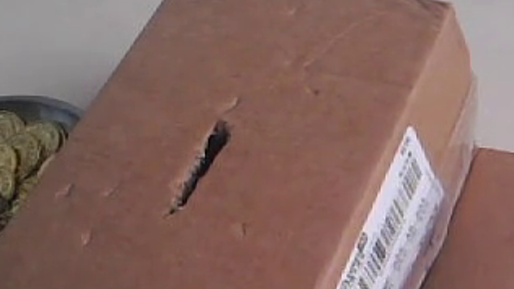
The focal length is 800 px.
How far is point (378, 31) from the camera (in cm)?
32.2
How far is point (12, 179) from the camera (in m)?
0.46
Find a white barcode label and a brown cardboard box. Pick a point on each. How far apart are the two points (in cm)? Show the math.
White barcode label: pixel (407, 202), depth ≈ 30.9 cm
Brown cardboard box: pixel (274, 132), depth ≈ 30.6 cm
Offset in the image plane ≈ 5.8 cm
Depth offset = 30.9 − 30.6 = 0.3 cm
Straight-line distance = √(offset in the image plane² + depth offset²) = √(5.8² + 0.3²) = 5.8 cm
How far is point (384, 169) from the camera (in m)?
0.29
